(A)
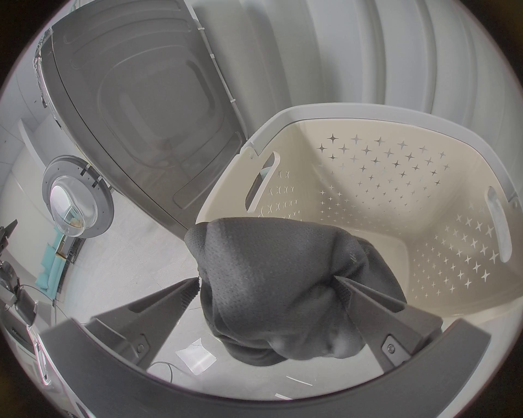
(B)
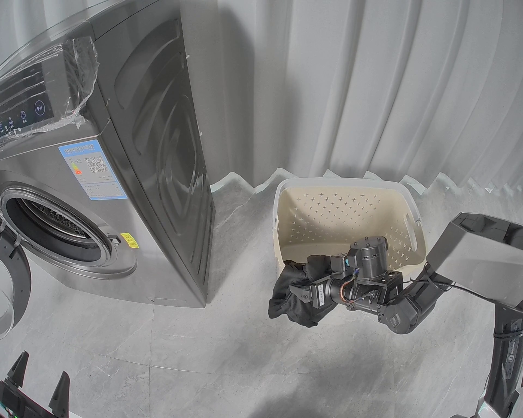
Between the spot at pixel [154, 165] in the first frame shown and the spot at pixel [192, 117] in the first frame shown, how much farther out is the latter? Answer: about 4.8 centimetres
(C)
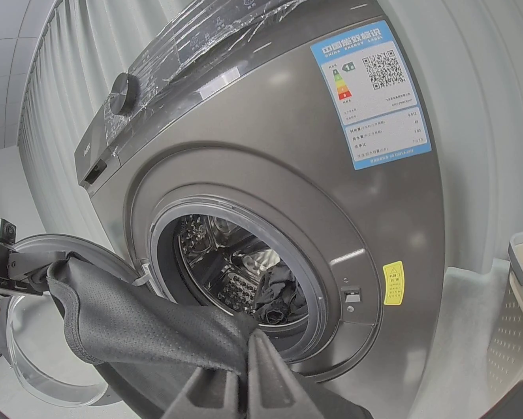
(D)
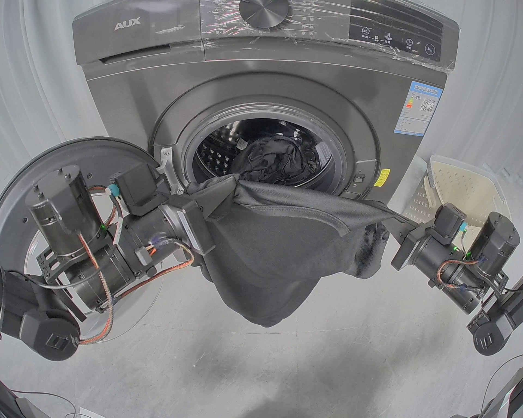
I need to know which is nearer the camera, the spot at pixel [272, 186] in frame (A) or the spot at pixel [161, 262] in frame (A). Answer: the spot at pixel [272, 186] in frame (A)
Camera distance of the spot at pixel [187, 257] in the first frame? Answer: about 55.2 centimetres
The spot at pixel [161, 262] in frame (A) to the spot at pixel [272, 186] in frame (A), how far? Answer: about 69.4 centimetres
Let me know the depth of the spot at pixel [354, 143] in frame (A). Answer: about 19.0 centimetres
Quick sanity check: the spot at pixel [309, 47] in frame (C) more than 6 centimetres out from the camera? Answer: yes
